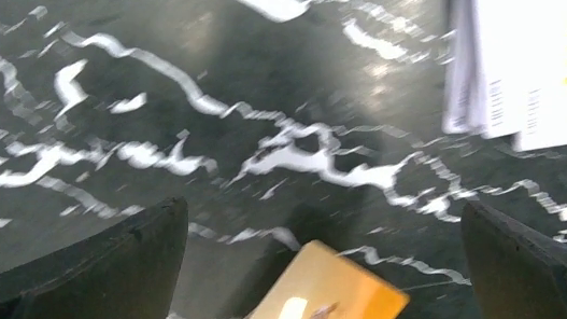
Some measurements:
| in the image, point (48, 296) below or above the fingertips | below |
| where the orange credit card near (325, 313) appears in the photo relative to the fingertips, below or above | below |
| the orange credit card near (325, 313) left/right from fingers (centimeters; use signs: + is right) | +0.1 |
